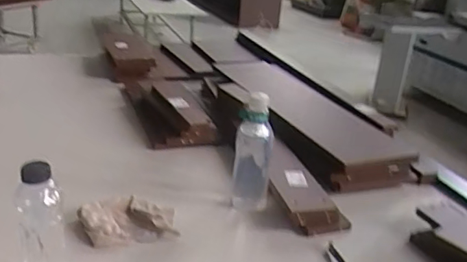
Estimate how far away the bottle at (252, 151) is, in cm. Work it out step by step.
Edges: (259, 91), (247, 210)
Real span: about 25.1 cm
Span in pixels = sqrt((259 - 247)^2 + (210 - 91)^2) = 120 px
Focal length: about 490 px
Distance = focal length * real span / span in pixels = 490 * 25.1 / 120 = 102.5 cm
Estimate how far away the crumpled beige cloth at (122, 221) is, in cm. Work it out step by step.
Edges: (83, 228), (174, 213)
Real span: about 17.8 cm
Span in pixels = sqrt((174 - 83)^2 + (228 - 213)^2) = 92 px
Distance = focal length * real span / span in pixels = 490 * 17.8 / 92 = 94.8 cm
